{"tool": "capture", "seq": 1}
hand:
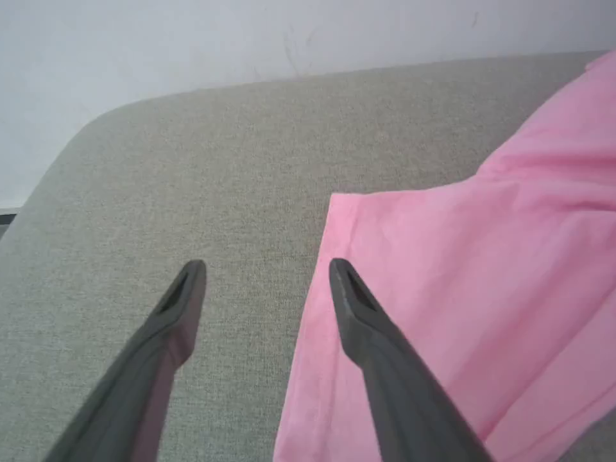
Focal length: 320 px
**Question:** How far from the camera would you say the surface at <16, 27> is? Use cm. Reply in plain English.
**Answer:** From the viewpoint of this photo, the surface at <16, 27> is 39.5 centimetres away.

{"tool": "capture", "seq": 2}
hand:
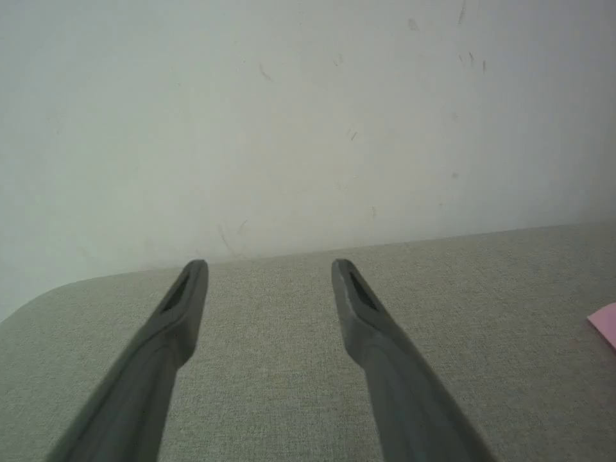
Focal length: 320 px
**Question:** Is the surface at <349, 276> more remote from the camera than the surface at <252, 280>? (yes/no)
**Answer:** no

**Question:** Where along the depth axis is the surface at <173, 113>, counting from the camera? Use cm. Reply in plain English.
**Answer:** The surface at <173, 113> is at a depth of 43.3 centimetres.

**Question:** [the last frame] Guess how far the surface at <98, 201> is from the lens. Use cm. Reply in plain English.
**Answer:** The distance between the camera and the surface at <98, 201> comes out to 49.3 centimetres.

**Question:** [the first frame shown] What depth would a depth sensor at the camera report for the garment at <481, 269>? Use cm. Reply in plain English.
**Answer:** The depth of the garment at <481, 269> is 18.7 centimetres.

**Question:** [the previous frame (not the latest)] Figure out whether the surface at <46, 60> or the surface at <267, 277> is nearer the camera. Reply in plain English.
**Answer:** When the surface at <267, 277> and the surface at <46, 60> are compared by distance to the camera, the closer is the surface at <267, 277>.

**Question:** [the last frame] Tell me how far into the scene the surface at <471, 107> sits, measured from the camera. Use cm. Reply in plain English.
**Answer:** Along the camera's viewing axis, the surface at <471, 107> is 45.8 centimetres out.

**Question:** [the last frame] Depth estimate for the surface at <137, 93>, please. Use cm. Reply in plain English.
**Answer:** Measured from the camera, the surface at <137, 93> is 41.7 centimetres away.

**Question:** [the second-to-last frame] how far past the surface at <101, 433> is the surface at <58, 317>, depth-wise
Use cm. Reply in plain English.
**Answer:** How much farther the surface at <58, 317> is than the surface at <101, 433> from the camera: 15.7 centimetres.

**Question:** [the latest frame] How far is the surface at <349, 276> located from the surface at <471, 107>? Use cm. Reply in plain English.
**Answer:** The straight-line distance between the surface at <349, 276> and the surface at <471, 107> is 46.5 centimetres.

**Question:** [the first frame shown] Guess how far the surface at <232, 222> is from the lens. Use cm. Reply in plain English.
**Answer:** The distance between the lens and the surface at <232, 222> is 23.4 centimetres.

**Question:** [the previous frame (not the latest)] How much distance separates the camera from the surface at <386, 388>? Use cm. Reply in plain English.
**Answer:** Measured from the camera, the surface at <386, 388> is 6.5 centimetres away.

